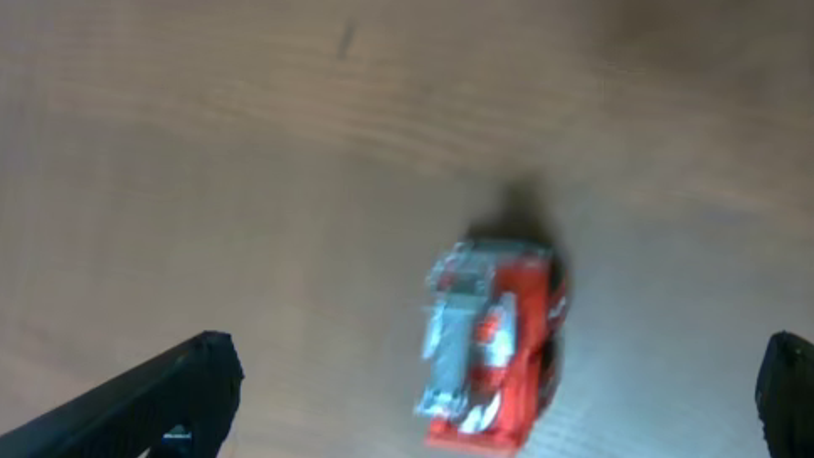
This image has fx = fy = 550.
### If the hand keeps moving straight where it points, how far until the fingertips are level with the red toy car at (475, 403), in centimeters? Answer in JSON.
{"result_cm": 10.2}

